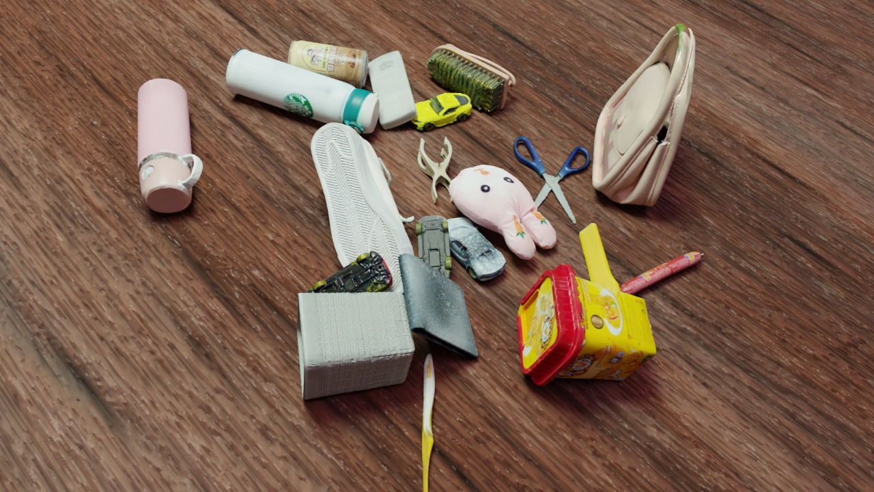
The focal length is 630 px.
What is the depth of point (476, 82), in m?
0.971
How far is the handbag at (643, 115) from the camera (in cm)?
86.2
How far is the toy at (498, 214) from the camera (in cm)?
83.6
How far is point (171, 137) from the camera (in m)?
0.787
